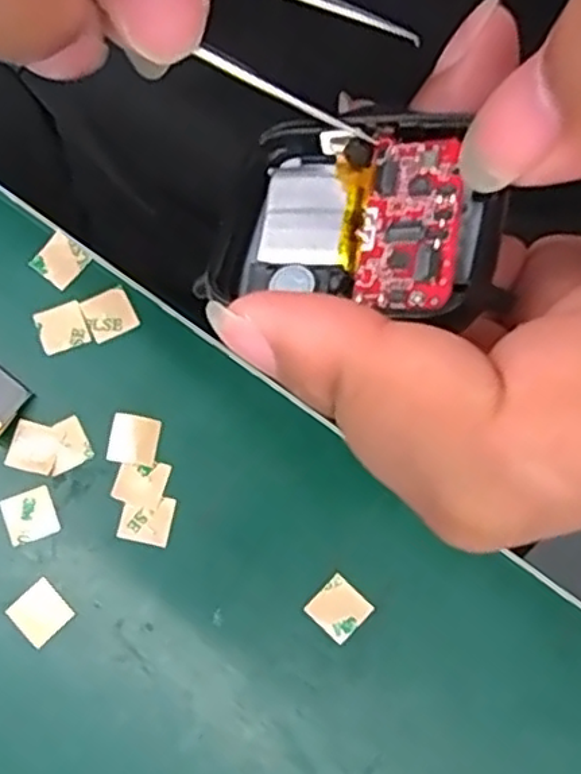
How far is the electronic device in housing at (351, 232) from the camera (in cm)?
12.4
